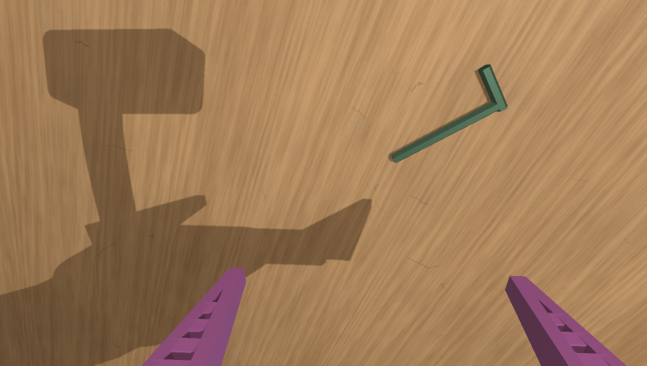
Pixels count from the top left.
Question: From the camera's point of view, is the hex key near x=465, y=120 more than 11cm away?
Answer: yes

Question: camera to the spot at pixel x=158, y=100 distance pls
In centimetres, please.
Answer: 17.7cm

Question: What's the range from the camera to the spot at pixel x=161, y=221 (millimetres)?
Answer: 214mm

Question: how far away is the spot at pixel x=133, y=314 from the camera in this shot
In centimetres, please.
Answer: 25.8cm

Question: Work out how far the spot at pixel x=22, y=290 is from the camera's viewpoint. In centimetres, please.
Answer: 25.5cm

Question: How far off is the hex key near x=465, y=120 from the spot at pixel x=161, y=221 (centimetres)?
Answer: 18.2cm

